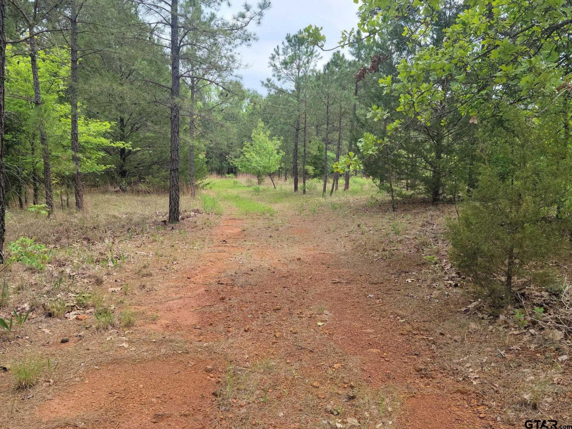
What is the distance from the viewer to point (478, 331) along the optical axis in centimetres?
365

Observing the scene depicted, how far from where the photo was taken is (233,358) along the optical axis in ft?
11.5

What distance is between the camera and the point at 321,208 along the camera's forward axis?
51.8ft

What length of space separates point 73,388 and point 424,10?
5.18 metres

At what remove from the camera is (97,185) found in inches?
750

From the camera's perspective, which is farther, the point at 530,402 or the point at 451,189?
the point at 451,189

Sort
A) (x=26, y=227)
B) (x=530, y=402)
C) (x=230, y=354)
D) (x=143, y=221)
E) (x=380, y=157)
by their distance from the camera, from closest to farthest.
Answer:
(x=530, y=402) → (x=230, y=354) → (x=26, y=227) → (x=143, y=221) → (x=380, y=157)

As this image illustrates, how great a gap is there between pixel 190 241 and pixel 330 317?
559 cm

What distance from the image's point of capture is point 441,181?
11.6 metres

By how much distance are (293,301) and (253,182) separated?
3028 cm

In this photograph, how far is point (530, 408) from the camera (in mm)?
2490

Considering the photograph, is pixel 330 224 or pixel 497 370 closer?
pixel 497 370

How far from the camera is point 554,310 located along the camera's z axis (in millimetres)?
3598

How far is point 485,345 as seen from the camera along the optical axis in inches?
134

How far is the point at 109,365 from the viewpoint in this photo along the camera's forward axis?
3.30 meters

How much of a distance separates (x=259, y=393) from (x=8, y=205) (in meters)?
15.0

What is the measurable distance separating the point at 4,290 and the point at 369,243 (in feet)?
24.5

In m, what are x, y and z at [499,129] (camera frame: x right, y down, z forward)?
(2.94, -1.18, 4.13)

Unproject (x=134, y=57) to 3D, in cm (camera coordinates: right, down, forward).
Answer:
(-477, -496, 946)

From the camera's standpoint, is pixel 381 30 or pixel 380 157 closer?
pixel 381 30

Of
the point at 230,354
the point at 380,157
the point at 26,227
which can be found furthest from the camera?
the point at 380,157

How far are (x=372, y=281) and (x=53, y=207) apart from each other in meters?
11.6

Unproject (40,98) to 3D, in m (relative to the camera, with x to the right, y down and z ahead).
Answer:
(-8.54, -4.04, 10.42)
